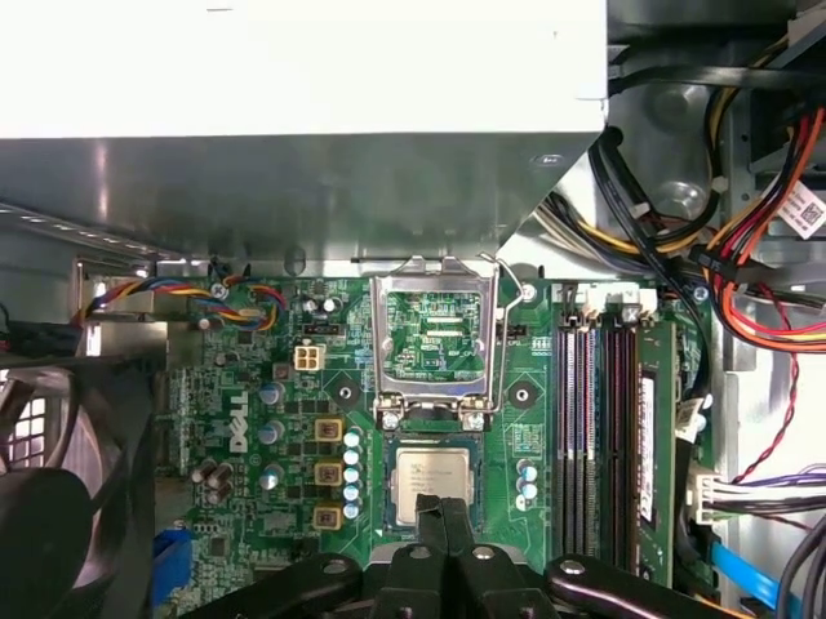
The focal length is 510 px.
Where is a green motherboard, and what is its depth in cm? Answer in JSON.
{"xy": [260, 426], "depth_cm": 22.1}
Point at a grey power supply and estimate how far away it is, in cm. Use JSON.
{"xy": [297, 130], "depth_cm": 7.9}
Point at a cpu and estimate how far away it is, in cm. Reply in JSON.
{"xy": [431, 472], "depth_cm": 21.2}
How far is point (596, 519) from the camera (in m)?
0.214
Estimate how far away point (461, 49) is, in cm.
7.8
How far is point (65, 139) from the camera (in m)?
0.082
